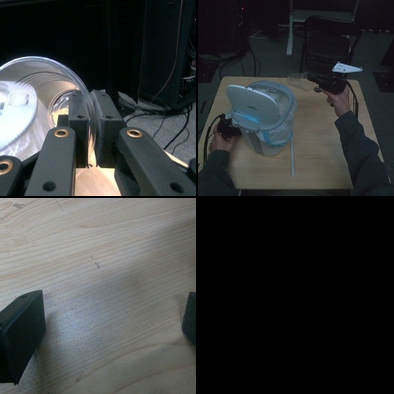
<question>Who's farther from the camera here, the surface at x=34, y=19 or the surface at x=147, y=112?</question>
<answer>The surface at x=147, y=112</answer>
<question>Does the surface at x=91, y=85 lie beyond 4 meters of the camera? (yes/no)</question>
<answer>No</answer>
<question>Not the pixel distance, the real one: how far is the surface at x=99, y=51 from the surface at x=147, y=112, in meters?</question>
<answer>0.68 meters</answer>
